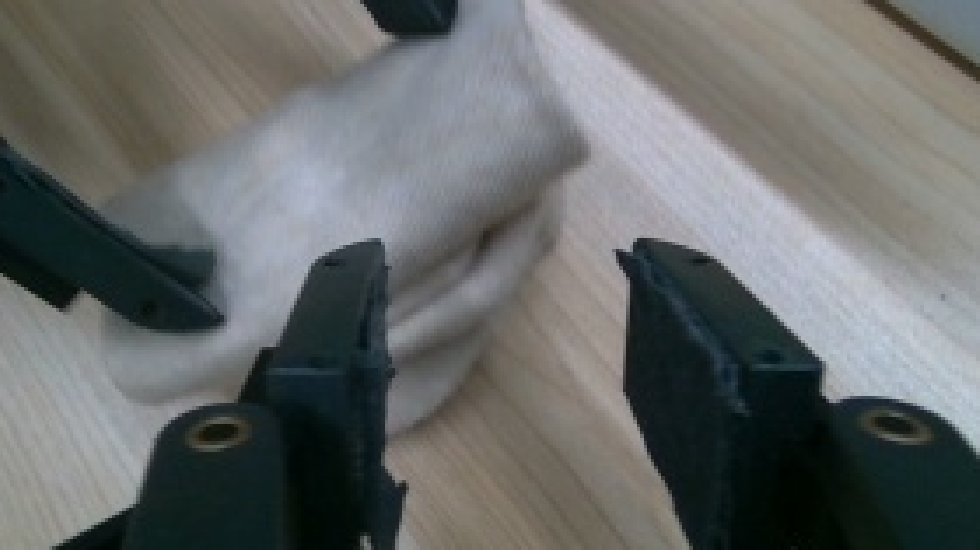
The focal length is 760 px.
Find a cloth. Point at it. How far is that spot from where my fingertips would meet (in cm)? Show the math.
Where the fingertips would meet: pixel (503, 293), depth ≈ 11.2 cm
Cloth: pixel (414, 152), depth ≈ 11.4 cm
Forward = object depth - fingertip depth = 11.4 - 11.2 = 0.2 cm
Right of the fingertips ≈ -1.3 cm
Down from the fingertips ≈ -2.1 cm
Straight-line distance = √(forward² + right² + down²) = √(0.2² + (-1.3)² + (-2.1)²) = 2.5 cm
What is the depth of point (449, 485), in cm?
13.5
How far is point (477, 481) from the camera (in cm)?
13.5
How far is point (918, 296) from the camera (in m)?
0.14
